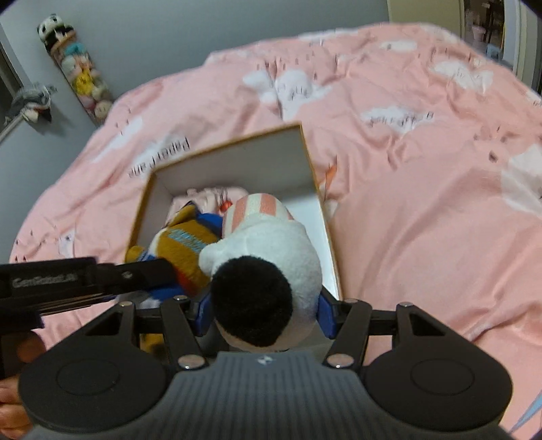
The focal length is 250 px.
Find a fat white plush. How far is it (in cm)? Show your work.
Location: (271, 244)
Edge pixels: (210, 288), (318, 258)
Size in the image = sqrt((318 - 210)^2 + (288 - 258)^2) = 112 px
Real size ≈ 5.0 cm
Distance = focal length * real size / size in the image = 250 * 5.0 / 112 = 11.2 cm
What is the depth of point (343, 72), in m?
0.557
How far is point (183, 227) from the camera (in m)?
0.194
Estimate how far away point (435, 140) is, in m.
0.304
